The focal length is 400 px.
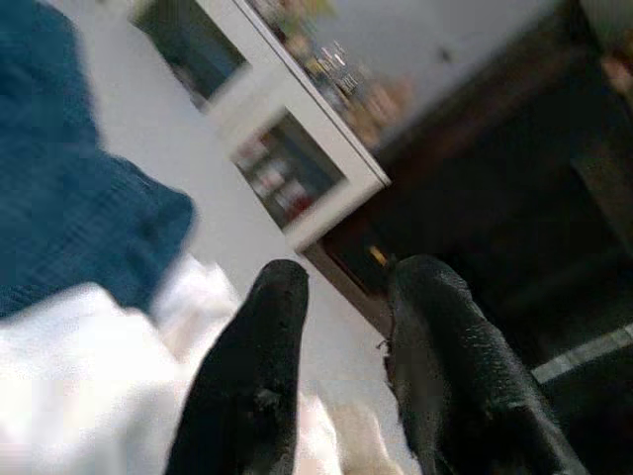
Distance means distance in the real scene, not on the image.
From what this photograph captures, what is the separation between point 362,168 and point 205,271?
0.732 meters

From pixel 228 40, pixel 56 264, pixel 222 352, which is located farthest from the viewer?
pixel 228 40

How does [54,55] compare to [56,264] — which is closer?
[56,264]

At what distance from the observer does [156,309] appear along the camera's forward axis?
0.278m

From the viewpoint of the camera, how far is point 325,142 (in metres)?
0.999

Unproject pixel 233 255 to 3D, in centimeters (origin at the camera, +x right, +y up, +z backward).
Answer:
(-10.0, -2.9, -49.4)

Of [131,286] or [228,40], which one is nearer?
[131,286]

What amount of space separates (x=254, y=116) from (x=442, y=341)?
97.4cm

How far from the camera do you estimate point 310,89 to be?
0.959 m

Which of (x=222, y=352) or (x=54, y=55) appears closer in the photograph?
(x=222, y=352)

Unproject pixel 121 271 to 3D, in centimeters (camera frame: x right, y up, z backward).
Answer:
(-12.6, -2.6, -25.9)

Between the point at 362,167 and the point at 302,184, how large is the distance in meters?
0.179

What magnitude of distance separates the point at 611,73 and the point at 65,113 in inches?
47.88

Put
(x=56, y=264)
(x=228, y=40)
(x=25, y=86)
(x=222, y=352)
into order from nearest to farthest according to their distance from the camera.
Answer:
(x=222, y=352)
(x=56, y=264)
(x=25, y=86)
(x=228, y=40)

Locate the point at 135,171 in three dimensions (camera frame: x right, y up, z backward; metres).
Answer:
(-0.127, 0.043, -0.283)

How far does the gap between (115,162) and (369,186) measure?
2.710 ft

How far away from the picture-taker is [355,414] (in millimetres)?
394

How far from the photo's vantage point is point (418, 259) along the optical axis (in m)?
0.093

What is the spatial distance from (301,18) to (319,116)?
0.371 metres

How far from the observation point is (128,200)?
10.41 inches

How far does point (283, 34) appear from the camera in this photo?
115.7 cm

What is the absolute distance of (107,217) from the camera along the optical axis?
0.817 feet

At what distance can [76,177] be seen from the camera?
0.237m
